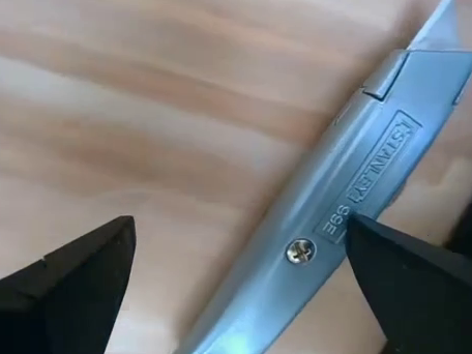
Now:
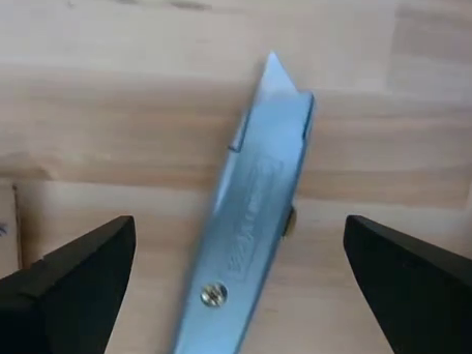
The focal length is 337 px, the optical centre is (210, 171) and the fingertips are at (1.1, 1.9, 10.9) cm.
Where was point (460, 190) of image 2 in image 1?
[440, 166]
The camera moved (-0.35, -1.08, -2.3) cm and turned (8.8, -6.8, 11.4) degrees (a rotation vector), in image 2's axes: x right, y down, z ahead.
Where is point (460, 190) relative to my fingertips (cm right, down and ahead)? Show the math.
Same point in image 1: (440, 166)
Lens distortion: small
With the camera's turn undone = (440, 166) rotated by (-8.8, 6.8, -11.4) degrees = (503, 166)
Parallax in x = 503 - 460 = 43 px
Pixels from centre = 503 - 210 = 293 px
Depth = (focal length * move right - pixels from centre * move ahead) / parallax = (337 * (-0.35) - 293 * (-2.3)) / 43 = (-117.95 - (-673.9)) / 43 = 555.95 / 43 = 12.9 cm
Right of the camera = (x - centre x) * depth / focal length = (460 - 210) * 12.9 / 337 = 9.6 cm
Down from the camera = (y - centre y) * depth / focal length = (190 - 171) * 12.9 / 337 = 0.7 cm
From the fingertips = (right, down, depth) - fingertips = (9.6, 0.7, 12.9) - (1.1, 1.9, 10.9) = (8.5, -1.2, 2.0) cm
Between the fingers? no
